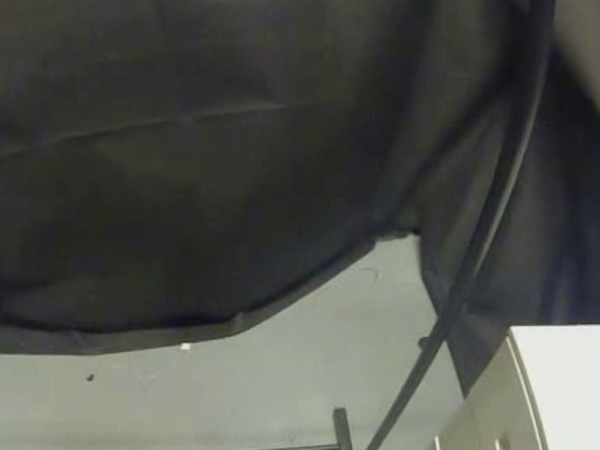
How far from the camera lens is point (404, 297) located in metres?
1.273

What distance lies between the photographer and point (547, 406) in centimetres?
37.0

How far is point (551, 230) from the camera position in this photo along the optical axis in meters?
0.959

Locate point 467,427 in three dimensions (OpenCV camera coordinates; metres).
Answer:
(0.209, 0.244, 0.505)

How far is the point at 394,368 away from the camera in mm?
1093

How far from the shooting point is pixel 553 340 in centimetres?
43.9

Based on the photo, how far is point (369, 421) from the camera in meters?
0.972

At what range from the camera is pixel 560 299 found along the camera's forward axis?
3.007ft

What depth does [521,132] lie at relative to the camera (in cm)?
34.2

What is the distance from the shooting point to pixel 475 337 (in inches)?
43.49
